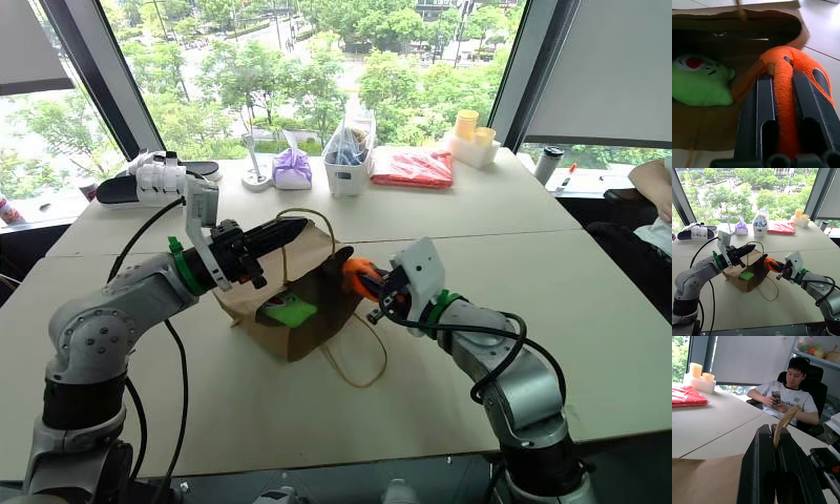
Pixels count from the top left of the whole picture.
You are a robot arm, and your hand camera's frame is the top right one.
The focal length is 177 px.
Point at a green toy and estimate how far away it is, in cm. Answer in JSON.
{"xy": [695, 80], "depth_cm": 20.8}
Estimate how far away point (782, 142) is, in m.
0.063
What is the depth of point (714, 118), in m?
0.203
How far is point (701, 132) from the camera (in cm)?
19.1
